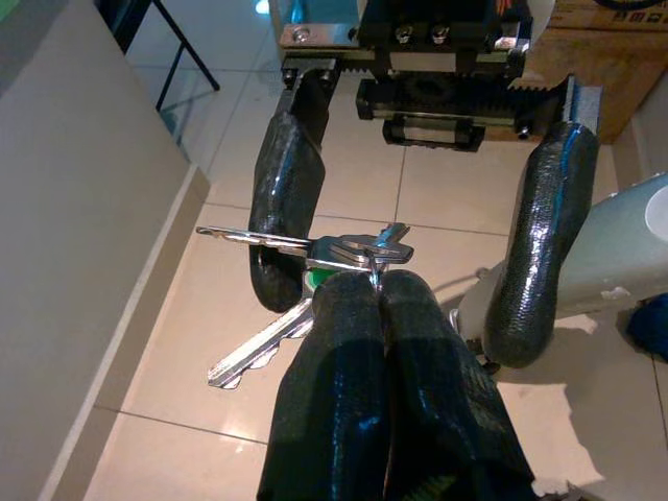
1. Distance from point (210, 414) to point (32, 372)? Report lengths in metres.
0.327 metres
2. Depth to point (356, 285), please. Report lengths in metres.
0.088 metres
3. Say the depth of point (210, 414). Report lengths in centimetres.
86.9 centimetres
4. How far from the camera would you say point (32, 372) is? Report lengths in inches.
27.1 inches
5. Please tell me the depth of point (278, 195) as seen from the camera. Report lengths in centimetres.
13.8 centimetres
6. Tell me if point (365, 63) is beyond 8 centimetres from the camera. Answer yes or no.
yes
